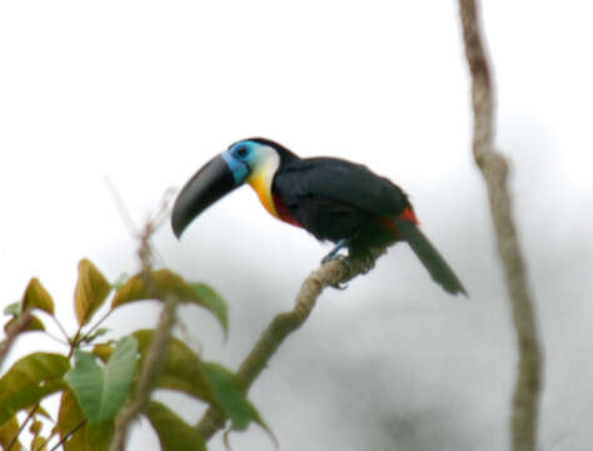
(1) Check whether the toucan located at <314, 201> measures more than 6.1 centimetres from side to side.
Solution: yes
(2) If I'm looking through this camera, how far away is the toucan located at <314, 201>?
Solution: 74.3 inches
